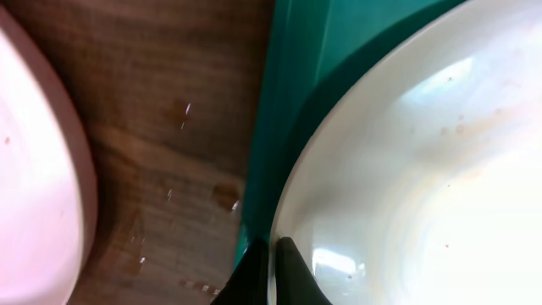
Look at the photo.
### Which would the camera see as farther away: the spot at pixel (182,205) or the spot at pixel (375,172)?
In terms of distance to the camera, between the spot at pixel (182,205) and the spot at pixel (375,172) the larger belongs to the spot at pixel (182,205).

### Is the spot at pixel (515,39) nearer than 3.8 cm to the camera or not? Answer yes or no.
No

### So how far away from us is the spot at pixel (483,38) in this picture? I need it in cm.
The camera sees the spot at pixel (483,38) at a depth of 8.0 cm.

